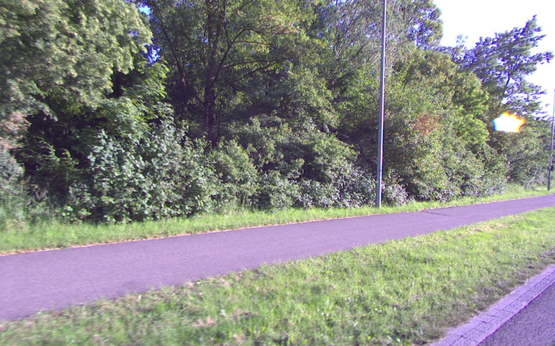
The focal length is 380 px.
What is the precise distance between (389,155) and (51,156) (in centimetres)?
1324

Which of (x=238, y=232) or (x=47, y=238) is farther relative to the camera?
(x=238, y=232)

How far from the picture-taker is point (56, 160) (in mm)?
10884

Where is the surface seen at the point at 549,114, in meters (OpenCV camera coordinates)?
(26.34, -5.55, 40.26)

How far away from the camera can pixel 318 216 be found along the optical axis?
11610 mm

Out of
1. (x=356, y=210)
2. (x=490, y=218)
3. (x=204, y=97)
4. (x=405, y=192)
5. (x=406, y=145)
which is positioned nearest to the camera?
(x=356, y=210)

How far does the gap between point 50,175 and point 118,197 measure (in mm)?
4182

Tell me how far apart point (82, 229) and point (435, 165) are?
15.0 metres

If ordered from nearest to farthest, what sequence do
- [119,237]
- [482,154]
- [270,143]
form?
[119,237]
[270,143]
[482,154]

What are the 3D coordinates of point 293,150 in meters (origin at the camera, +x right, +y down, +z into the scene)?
(0.52, -0.74, 13.11)

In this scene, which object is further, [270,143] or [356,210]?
[356,210]

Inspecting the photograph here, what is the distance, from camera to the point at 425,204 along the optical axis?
682 inches

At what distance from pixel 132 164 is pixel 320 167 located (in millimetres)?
6821

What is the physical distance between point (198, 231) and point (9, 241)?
3661 mm

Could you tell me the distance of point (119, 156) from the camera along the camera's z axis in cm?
890

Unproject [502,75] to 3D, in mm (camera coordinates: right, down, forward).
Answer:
(22009, -9275, 40223)

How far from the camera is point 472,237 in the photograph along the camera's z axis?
32.9 feet

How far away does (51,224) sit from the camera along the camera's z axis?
24.0ft

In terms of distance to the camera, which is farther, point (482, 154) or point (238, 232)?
point (482, 154)

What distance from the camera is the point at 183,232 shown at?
8.14m

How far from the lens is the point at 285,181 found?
40.9 ft

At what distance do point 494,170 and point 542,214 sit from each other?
52.2ft

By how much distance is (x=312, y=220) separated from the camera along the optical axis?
37.0 ft
